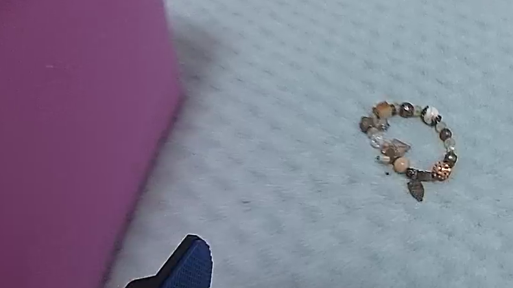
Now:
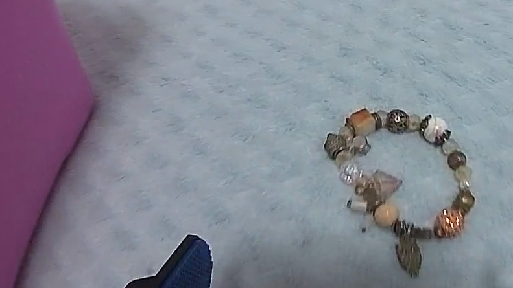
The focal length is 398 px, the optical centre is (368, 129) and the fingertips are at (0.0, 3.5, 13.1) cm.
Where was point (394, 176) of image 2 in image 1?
[405, 143]
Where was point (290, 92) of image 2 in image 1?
[333, 91]
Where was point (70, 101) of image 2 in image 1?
[163, 96]
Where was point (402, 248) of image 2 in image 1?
[411, 184]
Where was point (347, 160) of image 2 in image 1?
[375, 133]
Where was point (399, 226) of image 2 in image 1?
[409, 171]
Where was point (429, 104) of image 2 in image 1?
[426, 99]
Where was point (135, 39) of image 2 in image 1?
[207, 50]
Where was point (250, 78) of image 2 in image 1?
[304, 81]
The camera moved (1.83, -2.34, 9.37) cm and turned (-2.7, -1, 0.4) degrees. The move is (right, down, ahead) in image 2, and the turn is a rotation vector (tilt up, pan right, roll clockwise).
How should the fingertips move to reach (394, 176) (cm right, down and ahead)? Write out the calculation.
Same point in image 1: (405, 143)
Lens distortion: small
Without the rotation = (405, 143) rotated by (2.7, 1, -0.4) degrees = (412, 124)
Shift in y = 124 - 176 = -52 px
Pixels from centre = 124 - 129 = -5 px
Depth = (focal length · move down - pixels from centre · move ahead) / shift = (398 · (-2.34) - (-5) · 9.37) / (-52) = (-931.32 - (-46.85)) / (-52) = -884.47 / (-52) = 17.0 cm
Right of the camera = (x - centre x) · depth / focal length = (394 - 368) · 17.0 / 398 = 1.1 cm
Down from the camera = (y - centre y) · depth / focal length = (176 - 129) · 17.0 / 398 = 2.0 cm
From the fingertips = (right, down, depth) - fingertips = (1.1, 2.0, 17.0) - (0.0, 3.5, 13.1) = (1.1, -1.5, 3.9) cm
Between the fingers? no
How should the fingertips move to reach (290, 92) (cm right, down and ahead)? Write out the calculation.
Same point in image 1: (333, 91)
Lens distortion: small
Without the rotation = (333, 91) rotated by (2.7, 1, -0.4) degrees = (339, 72)
Shift in x = 339 - 290 = 49 px
Pixels from centre = 339 - 368 = -29 px
Depth = (focal length · move right - pixels from centre · move ahead) / shift = (398 · 1.83 - (-29) · 9.37) / 49 = (728.34 - (-271.73)) / 49 = 1000.07 / 49 = 20.4 cm
Right of the camera = (x - centre x) · depth / focal length = (290 - 368) · 20.4 / 398 = -4.0 cm
Down from the camera = (y - centre y) · depth / focal length = (92 - 129) · 20.4 / 398 = -1.9 cm
From the fingertips = (right, down, depth) - fingertips = (-4.0, -1.9, 20.4) - (0.0, 3.5, 13.1) = (-4.0, -5.4, 7.3) cm
Between the fingers? no
